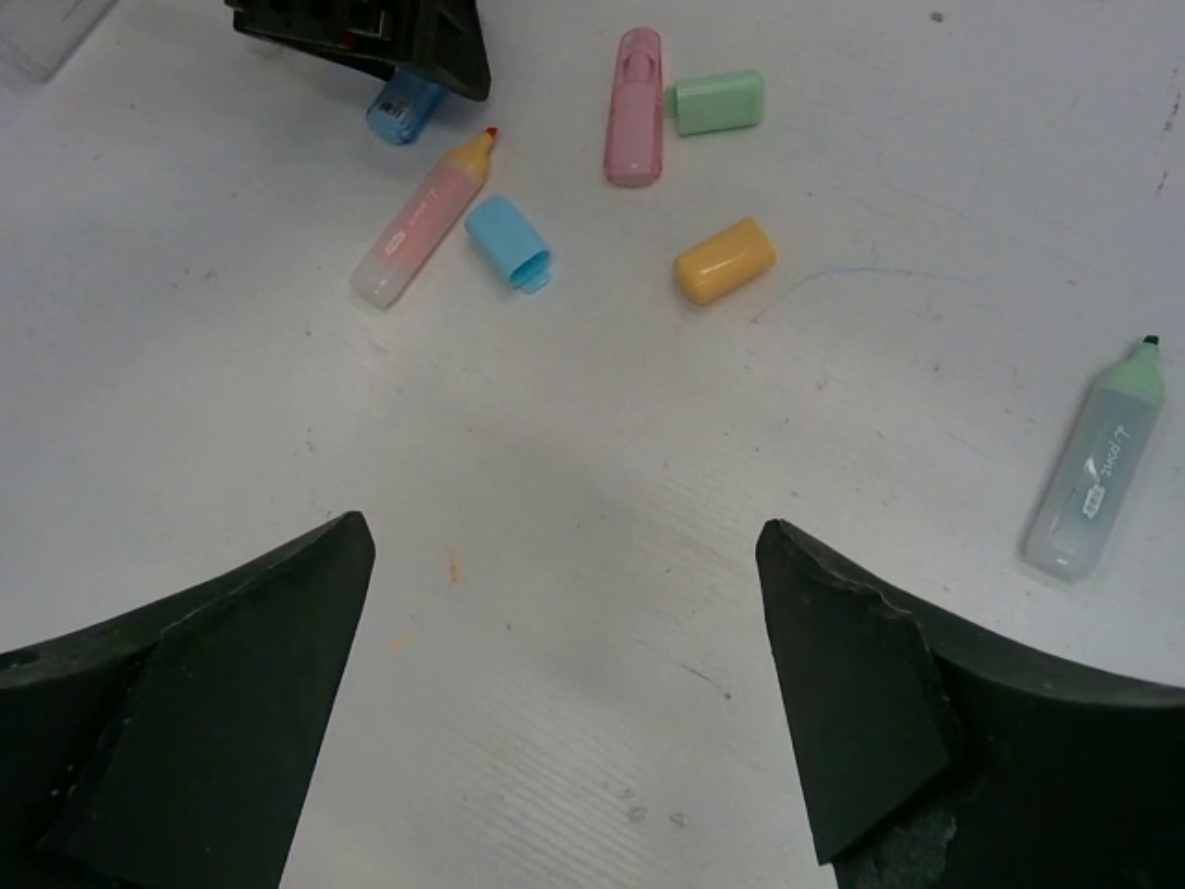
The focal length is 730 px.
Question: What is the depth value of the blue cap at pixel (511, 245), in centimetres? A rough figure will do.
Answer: 32

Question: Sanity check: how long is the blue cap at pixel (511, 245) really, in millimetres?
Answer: 47

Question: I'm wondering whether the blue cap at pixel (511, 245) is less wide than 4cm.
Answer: Yes.

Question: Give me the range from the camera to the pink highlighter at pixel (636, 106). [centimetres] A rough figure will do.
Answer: 34

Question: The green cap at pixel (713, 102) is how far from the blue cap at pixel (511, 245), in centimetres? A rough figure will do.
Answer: 11

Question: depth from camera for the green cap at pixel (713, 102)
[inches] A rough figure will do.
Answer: 13

